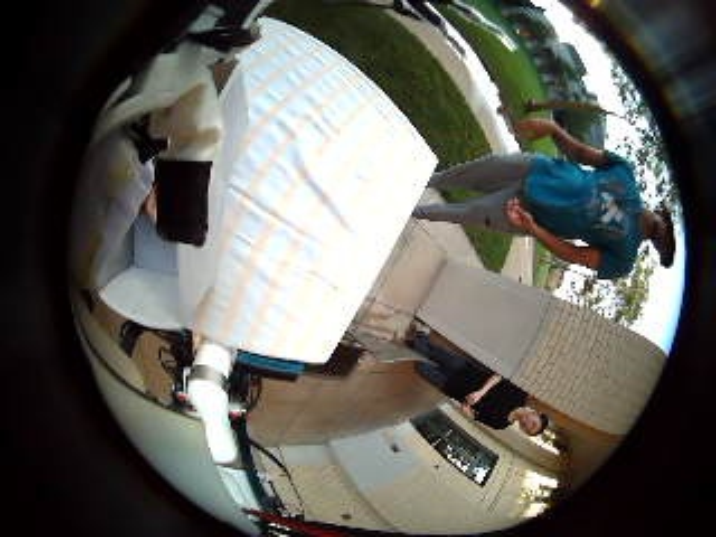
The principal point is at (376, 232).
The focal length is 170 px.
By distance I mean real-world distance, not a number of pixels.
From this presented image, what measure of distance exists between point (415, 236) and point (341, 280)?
122.5 centimetres

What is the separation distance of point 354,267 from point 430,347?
145.7 cm

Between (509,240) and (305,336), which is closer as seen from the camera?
(305,336)

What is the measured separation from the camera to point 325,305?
392 millimetres

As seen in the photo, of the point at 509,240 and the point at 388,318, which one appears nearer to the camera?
the point at 388,318

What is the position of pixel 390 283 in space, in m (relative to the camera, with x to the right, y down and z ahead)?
(0.157, 0.316, 1.486)

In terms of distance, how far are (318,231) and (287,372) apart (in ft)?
1.593

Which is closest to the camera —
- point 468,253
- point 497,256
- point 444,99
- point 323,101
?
point 323,101

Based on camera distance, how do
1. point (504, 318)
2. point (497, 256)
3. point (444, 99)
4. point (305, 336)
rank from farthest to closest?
point (497, 256) → point (444, 99) → point (504, 318) → point (305, 336)

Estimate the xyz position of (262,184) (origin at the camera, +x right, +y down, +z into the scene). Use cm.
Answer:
(-20.4, -11.7, 26.8)

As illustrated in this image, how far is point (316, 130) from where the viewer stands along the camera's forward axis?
293 millimetres

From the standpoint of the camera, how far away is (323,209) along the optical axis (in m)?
0.342

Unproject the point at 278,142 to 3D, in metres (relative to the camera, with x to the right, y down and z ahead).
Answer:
(-0.180, -0.201, 0.262)

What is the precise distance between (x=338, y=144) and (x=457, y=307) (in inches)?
67.53

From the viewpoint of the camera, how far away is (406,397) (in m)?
2.319

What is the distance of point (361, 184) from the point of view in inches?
14.78

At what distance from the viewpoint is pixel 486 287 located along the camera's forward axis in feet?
4.632

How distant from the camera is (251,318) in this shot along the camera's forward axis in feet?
0.990

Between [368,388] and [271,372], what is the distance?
1894mm

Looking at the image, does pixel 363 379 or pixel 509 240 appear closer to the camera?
pixel 363 379

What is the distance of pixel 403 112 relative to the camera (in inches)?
46.29

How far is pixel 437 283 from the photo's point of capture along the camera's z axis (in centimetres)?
181.6

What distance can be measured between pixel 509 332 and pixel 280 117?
1.825 meters
